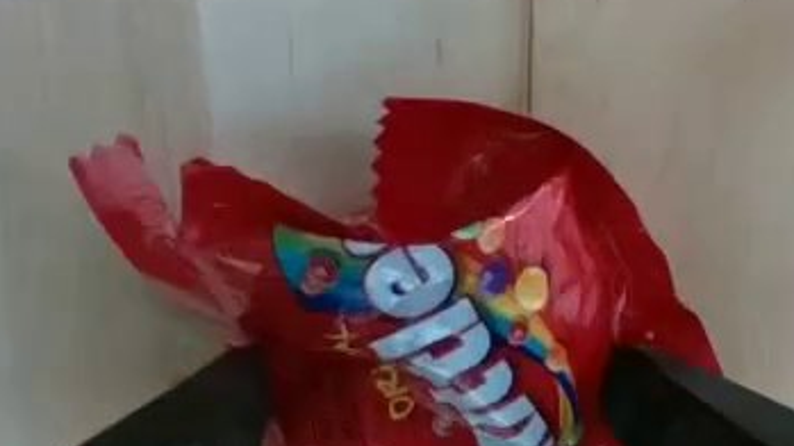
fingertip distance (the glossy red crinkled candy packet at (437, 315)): 2.8 cm
